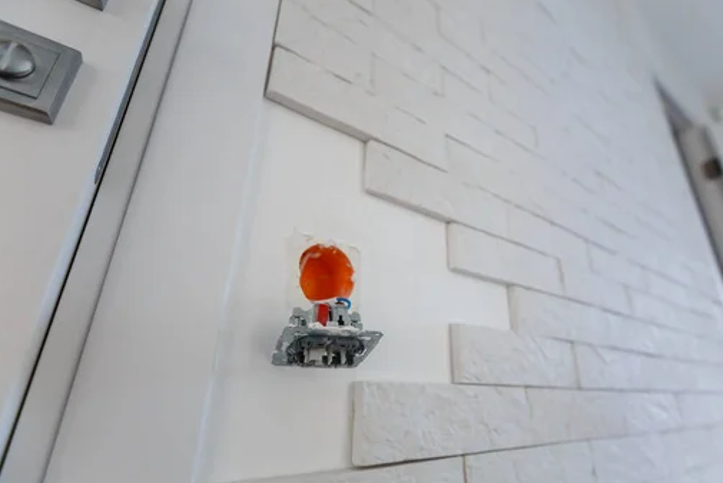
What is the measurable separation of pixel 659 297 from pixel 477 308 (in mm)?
761

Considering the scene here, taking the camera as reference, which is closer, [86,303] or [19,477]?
[19,477]

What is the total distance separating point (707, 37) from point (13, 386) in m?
2.78

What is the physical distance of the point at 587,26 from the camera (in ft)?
3.95

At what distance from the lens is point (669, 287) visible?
1.01m

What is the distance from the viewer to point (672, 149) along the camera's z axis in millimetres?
1486

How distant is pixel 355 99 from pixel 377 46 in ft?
0.42

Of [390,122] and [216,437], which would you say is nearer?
[216,437]

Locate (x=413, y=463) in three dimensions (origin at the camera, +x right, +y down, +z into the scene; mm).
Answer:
(53, 223, 372)

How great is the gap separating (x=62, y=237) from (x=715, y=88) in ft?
9.87

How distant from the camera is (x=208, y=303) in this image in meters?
0.31

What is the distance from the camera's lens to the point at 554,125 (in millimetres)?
848

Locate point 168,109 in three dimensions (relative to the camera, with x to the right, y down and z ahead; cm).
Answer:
(-18, -12, 35)

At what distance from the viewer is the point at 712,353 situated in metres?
1.07

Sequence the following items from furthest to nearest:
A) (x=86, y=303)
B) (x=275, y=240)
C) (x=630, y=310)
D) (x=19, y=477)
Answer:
1. (x=630, y=310)
2. (x=275, y=240)
3. (x=86, y=303)
4. (x=19, y=477)

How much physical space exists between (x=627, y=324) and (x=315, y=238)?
2.49ft

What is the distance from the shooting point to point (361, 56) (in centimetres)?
52

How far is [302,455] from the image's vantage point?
1.08ft

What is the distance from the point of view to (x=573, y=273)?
696 mm

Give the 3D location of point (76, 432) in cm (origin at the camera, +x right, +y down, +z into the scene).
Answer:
(-18, 12, 25)

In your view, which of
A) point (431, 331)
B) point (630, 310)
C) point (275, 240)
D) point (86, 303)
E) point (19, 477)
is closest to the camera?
point (19, 477)

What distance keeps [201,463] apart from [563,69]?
1.15 meters

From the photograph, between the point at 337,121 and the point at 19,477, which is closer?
the point at 19,477
